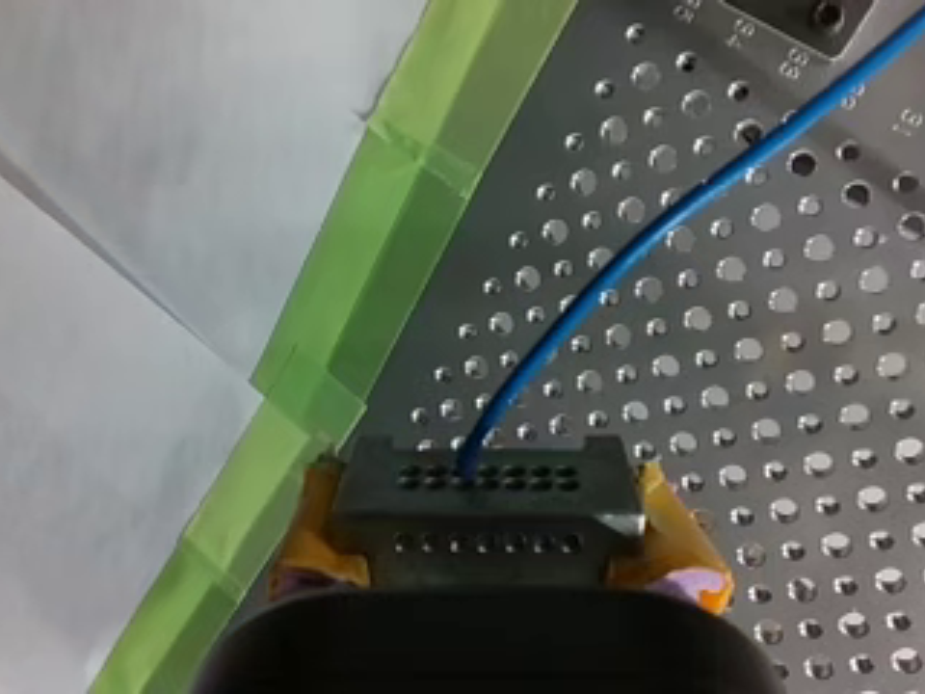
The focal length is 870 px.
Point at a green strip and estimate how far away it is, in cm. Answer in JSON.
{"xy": [481, 41], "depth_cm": 31.5}
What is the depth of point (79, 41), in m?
0.386
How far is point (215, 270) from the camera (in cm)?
37.0
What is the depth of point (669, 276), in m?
0.304
